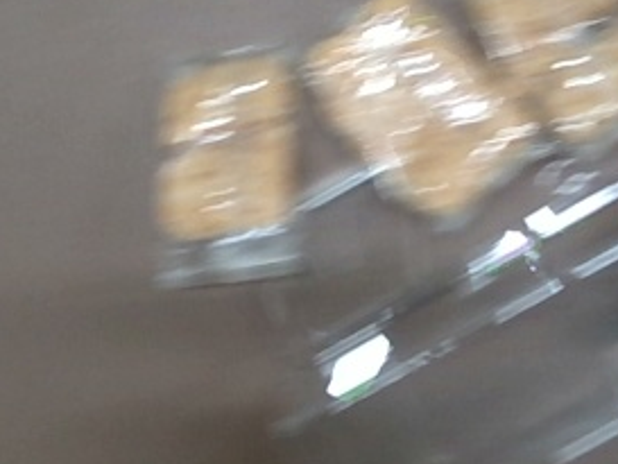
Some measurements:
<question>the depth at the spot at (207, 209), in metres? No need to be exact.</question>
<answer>0.42 m.</answer>
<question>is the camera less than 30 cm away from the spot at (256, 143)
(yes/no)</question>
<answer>No.</answer>
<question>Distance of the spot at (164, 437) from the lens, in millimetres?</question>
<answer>479 mm.</answer>
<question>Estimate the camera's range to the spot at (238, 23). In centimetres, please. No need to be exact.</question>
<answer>45 cm.</answer>
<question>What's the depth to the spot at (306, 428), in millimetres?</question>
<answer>475 mm.</answer>
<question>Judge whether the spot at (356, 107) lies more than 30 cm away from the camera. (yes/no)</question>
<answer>Yes.</answer>
